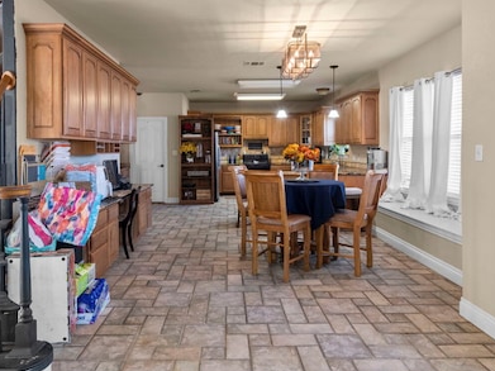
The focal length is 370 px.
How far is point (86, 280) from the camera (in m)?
2.717
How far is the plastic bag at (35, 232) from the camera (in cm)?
245.3
